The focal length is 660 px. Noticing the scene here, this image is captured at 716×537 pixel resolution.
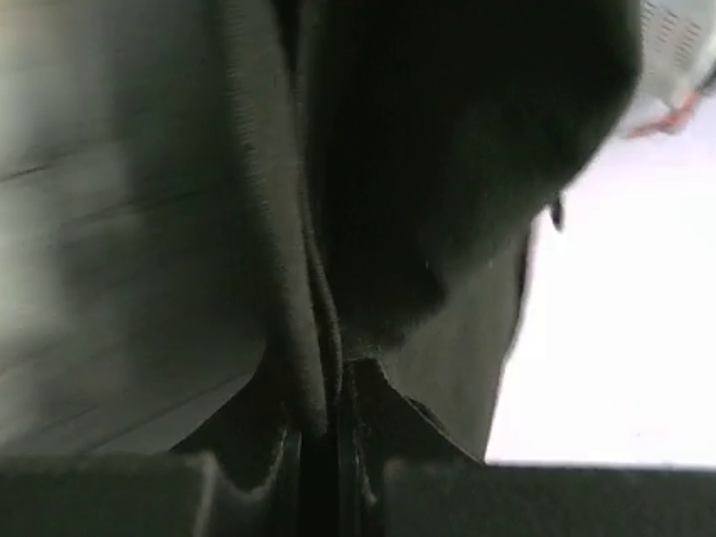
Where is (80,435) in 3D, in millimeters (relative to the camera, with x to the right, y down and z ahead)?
(-46, 28, 109)

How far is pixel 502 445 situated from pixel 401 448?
0.579 meters

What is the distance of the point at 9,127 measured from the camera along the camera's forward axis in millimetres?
74

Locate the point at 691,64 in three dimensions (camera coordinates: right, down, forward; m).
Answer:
(0.202, -0.124, 0.405)

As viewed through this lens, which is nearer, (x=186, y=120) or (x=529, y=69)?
(x=186, y=120)

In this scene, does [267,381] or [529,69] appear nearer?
[267,381]

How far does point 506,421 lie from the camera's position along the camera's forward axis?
0.626 m

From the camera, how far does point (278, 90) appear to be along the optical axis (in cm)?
11.3

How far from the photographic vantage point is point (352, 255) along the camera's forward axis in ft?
0.514

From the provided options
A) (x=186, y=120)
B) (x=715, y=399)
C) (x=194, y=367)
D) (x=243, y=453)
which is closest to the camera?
(x=243, y=453)

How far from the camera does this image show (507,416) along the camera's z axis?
625 mm

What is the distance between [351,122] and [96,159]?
74 mm

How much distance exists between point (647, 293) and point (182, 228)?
553mm

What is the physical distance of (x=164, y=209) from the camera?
0.109 meters

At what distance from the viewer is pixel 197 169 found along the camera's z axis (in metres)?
0.114

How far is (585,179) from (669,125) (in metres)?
0.090

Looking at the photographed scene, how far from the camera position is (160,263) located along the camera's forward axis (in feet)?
0.372

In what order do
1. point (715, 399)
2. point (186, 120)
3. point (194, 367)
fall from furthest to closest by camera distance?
point (715, 399) > point (194, 367) > point (186, 120)

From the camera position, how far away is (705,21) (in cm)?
35.8

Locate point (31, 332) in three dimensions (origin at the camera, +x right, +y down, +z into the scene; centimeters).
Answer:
(-4.5, 0.9, 9.0)

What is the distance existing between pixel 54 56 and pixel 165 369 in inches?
2.67

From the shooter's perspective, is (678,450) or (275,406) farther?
(678,450)

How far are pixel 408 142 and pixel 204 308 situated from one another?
0.196 feet
